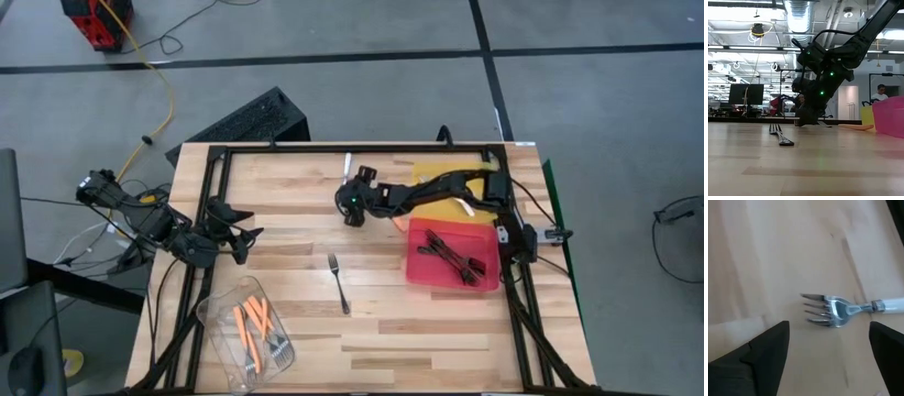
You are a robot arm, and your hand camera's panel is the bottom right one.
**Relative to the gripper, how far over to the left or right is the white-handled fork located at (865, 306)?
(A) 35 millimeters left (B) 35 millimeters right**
B

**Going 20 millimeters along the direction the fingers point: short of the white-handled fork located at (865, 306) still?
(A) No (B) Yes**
B

